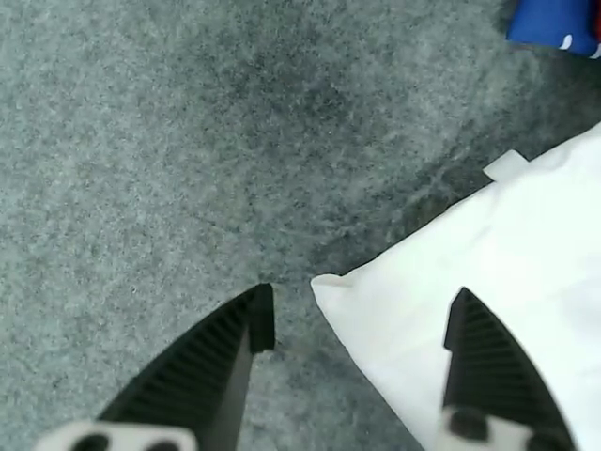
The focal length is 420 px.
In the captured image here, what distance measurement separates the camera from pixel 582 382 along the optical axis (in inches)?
6.36

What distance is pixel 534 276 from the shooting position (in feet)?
0.53

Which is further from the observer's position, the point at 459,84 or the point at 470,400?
the point at 459,84

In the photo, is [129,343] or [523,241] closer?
[523,241]

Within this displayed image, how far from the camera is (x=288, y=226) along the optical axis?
209mm

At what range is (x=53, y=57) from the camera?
21.2 centimetres

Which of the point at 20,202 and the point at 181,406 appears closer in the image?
the point at 181,406

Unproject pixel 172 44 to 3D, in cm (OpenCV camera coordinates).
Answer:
(-6.1, -8.8, 20.6)

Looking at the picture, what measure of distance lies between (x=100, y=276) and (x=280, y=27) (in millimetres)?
154

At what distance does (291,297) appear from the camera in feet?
0.70

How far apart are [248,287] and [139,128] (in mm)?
96

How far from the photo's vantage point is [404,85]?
19.6 centimetres

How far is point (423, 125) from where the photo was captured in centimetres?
19.7

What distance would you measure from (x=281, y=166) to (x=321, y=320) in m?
0.08

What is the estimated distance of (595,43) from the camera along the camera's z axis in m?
0.17

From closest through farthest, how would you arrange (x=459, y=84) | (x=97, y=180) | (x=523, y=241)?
(x=523, y=241)
(x=459, y=84)
(x=97, y=180)

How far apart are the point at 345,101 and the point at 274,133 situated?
0.121ft

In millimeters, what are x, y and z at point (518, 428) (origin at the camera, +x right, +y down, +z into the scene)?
(39, 36, 76)

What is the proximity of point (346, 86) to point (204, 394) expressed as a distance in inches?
6.09

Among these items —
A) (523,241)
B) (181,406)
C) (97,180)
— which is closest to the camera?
(181,406)

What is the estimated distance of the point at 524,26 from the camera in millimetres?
175

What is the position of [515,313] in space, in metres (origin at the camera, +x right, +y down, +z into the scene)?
(0.083, 0.034, 0.164)
